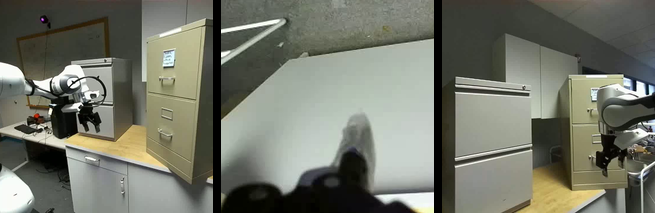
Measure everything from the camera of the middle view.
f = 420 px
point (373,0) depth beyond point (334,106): 10.5 inches
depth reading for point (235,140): 38.8 inches
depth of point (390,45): 49.6 inches
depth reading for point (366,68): 44.2 inches
